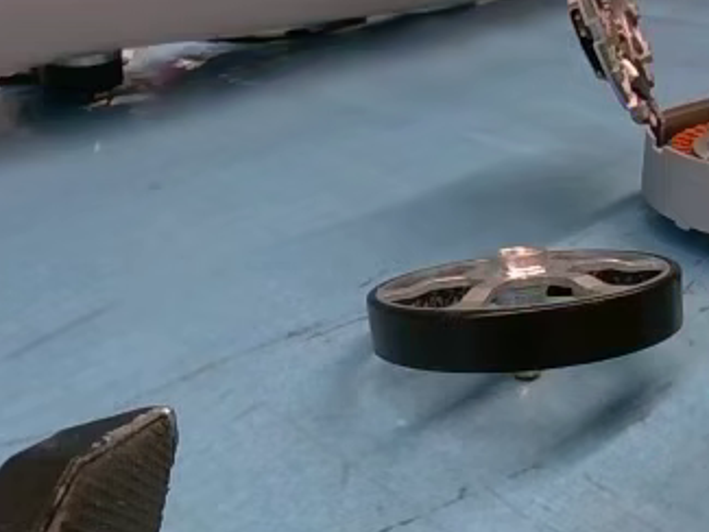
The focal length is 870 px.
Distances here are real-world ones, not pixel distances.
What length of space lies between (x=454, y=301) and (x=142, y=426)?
0.133 m

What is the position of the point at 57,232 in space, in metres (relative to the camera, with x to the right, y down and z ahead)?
(-0.120, -0.013, 0.357)

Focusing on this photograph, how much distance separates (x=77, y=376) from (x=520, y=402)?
129 millimetres

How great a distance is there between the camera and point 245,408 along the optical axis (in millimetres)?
230

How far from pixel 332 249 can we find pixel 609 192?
0.116 metres

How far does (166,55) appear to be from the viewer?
63.5 cm

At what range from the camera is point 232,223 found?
0.347 meters

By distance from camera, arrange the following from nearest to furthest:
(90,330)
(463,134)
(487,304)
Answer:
(487,304), (90,330), (463,134)

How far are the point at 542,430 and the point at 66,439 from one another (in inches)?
5.70

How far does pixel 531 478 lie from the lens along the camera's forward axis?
0.193 m

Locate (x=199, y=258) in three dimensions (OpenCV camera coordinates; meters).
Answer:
(-0.056, -0.002, 0.319)

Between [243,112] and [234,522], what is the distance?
33.7cm

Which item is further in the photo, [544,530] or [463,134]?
[463,134]

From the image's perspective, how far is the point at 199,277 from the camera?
1.001 feet

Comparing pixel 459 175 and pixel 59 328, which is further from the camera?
pixel 459 175

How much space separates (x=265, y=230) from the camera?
33.9 cm

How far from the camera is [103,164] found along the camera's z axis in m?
0.432

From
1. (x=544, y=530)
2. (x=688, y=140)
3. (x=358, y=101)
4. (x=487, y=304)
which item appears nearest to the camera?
(x=544, y=530)

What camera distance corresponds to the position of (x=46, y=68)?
552 mm

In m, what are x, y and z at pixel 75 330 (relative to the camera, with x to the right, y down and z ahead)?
(-0.089, 0.021, 0.279)

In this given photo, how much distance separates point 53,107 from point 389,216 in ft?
0.939

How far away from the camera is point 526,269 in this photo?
22.2 centimetres

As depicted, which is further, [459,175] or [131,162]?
[131,162]
